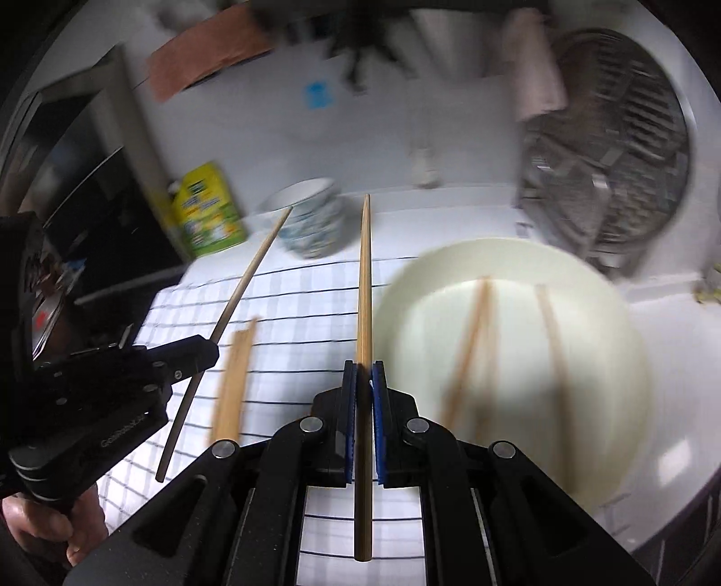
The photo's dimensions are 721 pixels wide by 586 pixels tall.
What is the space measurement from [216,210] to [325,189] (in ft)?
0.826

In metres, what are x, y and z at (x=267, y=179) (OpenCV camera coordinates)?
(-0.169, -0.229, 0.439)

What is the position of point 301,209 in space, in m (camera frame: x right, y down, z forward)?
(-0.079, -0.128, 0.340)

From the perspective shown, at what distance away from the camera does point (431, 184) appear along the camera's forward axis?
0.442m

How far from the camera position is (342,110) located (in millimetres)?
351

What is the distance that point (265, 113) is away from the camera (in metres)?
0.347

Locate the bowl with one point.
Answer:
[599, 361]

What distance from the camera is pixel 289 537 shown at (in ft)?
0.128

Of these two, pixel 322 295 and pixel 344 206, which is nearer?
pixel 322 295

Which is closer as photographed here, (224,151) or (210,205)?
(224,151)

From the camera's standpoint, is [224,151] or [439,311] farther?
[224,151]

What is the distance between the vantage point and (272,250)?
1.517 ft

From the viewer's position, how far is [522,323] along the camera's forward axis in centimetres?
26.3

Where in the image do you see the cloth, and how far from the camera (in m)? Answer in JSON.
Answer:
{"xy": [288, 316], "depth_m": 0.353}

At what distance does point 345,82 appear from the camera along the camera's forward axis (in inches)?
12.31

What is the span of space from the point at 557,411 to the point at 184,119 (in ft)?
2.187

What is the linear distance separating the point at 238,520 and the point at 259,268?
429 millimetres

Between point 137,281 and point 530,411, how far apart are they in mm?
767

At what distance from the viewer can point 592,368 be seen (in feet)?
0.691
